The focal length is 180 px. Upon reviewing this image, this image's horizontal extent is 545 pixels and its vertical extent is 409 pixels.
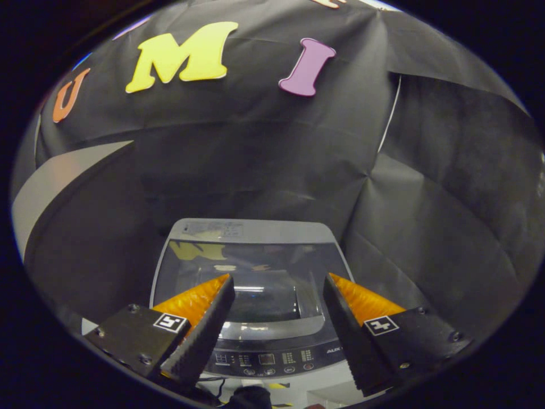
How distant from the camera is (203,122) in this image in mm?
535

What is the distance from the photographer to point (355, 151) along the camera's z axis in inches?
24.37

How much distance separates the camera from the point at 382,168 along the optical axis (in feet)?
1.958

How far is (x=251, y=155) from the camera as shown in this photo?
0.674 m

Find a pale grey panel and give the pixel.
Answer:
(46, 192)

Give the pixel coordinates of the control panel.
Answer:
[268, 357]

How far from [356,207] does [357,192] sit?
85 millimetres

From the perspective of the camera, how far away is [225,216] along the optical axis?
34.26 inches

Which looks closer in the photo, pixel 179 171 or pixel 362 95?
pixel 362 95

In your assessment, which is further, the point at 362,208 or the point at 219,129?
the point at 362,208

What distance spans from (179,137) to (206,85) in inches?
9.04

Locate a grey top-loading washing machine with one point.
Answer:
[252,233]

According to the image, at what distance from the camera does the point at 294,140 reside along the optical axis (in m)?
0.648

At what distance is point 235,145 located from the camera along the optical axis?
2.063 feet

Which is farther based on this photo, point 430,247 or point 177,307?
point 430,247

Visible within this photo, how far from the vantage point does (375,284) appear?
0.610 meters

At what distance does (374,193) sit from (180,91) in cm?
83.3

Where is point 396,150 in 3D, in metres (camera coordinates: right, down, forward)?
(0.448, -0.231, 0.526)

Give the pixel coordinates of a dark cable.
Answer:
[220, 392]

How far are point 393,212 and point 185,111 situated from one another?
0.839 m

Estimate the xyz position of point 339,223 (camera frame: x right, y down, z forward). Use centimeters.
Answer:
(30.7, 10.1, 80.4)
